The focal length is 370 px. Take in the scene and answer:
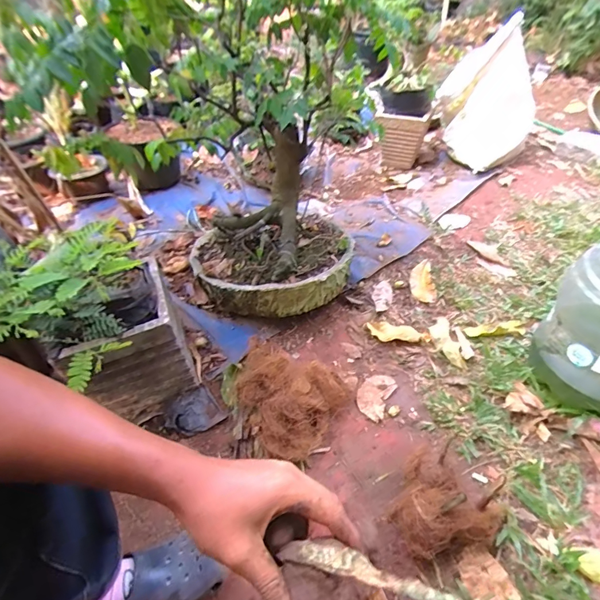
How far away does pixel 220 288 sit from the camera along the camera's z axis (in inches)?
35.11

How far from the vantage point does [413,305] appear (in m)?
1.058

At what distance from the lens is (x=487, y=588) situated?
0.618 meters

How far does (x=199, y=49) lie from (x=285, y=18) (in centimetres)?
32.4

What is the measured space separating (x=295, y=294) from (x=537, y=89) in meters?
2.377

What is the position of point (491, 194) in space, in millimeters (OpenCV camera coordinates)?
(746, -411, 1453)

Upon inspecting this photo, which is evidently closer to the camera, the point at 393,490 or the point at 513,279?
the point at 393,490

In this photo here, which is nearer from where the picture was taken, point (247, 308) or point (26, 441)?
point (26, 441)

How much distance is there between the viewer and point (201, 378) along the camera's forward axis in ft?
2.786

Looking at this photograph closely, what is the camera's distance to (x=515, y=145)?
5.319 feet

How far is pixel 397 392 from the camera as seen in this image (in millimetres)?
861

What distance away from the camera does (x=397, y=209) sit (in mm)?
1385

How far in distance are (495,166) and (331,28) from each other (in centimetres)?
111.6

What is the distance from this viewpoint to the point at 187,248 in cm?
123.9

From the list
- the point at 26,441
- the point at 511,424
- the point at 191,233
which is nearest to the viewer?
the point at 26,441

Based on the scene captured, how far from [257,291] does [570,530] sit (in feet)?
2.451

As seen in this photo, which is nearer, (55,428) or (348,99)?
(55,428)

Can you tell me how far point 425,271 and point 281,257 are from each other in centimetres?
49.5

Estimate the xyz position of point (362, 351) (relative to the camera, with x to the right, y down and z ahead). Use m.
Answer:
(0.159, 0.131, 0.945)

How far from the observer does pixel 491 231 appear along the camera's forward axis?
130.7 cm

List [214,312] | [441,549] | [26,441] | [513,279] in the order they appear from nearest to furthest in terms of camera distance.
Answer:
[26,441]
[441,549]
[214,312]
[513,279]

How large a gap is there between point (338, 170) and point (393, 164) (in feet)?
0.804

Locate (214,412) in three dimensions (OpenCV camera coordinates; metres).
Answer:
(-0.184, 0.242, 0.807)
